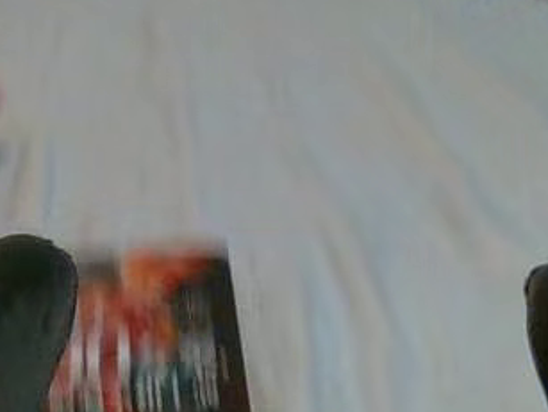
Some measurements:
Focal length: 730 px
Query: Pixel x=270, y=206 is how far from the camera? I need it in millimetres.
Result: I'd estimate 429 millimetres.
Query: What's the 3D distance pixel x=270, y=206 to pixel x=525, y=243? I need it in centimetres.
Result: Close to 14.3 centimetres.
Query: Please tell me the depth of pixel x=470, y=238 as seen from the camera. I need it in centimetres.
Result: 40.9 centimetres from the camera.
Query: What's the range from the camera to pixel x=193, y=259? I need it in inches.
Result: Pixel x=193, y=259 sits about 13.7 inches away.
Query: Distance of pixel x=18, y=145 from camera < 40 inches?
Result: Yes
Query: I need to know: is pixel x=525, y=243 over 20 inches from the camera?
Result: No
